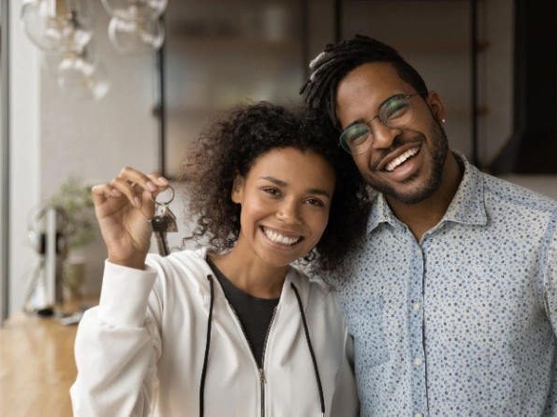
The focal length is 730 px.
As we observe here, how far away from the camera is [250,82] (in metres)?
4.43

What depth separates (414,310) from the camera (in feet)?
4.87

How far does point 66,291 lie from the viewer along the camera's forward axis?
4252 millimetres

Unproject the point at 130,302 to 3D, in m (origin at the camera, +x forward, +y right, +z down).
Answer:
(1.33, -0.27, 0.17)

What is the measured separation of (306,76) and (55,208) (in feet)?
5.30

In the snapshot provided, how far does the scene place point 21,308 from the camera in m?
4.11

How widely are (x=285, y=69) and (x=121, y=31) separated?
192 centimetres

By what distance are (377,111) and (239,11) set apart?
312 centimetres

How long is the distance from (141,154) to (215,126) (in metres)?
2.89

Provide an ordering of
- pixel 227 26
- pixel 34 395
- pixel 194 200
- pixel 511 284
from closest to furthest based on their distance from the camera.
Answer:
pixel 511 284 → pixel 194 200 → pixel 34 395 → pixel 227 26

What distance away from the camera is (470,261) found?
1464mm

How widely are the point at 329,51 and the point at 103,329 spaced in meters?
0.75

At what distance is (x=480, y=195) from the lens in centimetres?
150

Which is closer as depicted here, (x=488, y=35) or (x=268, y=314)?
(x=268, y=314)

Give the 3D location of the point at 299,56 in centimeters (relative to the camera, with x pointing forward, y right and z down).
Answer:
(440, 13, -92)

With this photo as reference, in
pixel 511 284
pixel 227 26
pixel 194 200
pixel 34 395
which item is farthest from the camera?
pixel 227 26

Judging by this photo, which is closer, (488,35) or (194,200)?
(194,200)

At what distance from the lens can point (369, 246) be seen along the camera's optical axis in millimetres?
1630

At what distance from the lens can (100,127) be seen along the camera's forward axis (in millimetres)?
4488

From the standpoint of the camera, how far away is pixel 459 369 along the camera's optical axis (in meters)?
1.43

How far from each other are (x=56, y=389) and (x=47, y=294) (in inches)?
60.8

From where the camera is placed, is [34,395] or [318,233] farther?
[34,395]

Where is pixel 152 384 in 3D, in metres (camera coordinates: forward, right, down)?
(1.42, -0.24, 0.34)
